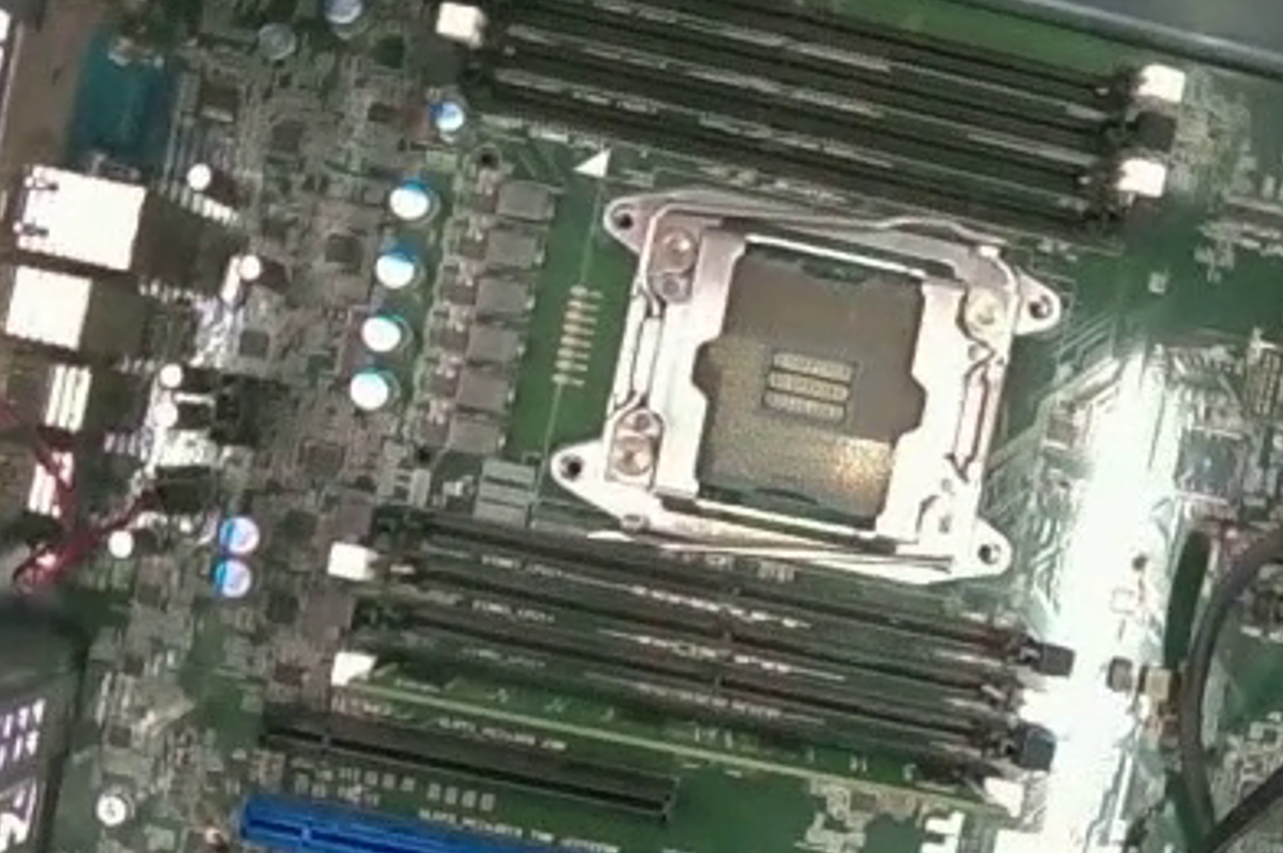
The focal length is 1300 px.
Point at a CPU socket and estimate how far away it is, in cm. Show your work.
Location: (812, 362)
Edges: (780, 556), (830, 218)
Apparent size = √((830 - 780)² + (556 - 218)²) = 342 px
Actual size ≈ 7.5 cm
Depth = focal length · actual size / apparent size = 1300 · 7.5 / 342 = 28.5 cm
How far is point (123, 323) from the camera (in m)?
0.270
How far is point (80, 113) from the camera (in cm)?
26.4
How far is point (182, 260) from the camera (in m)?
0.275
